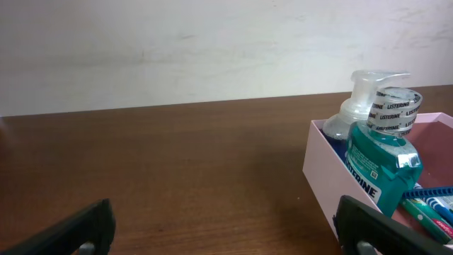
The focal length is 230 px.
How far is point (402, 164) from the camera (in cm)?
18.4
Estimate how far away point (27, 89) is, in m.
0.57
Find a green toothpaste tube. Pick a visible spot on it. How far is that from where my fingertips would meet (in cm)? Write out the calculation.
Where the fingertips would meet: pixel (225, 209), depth ≈ 9.5 cm
Green toothpaste tube: pixel (432, 220), depth ≈ 26.4 cm
Forward = object depth − fingertip depth = 26.4 − 9.5 = 16.9 cm
Right of the fingertips ≈ 23.8 cm
Down from the fingertips ≈ 7.3 cm
Straight-line distance = √(forward² + right² + down²) = √(16.9² + 23.8² + 7.3²) = 30.1 cm
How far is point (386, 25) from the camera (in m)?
0.57
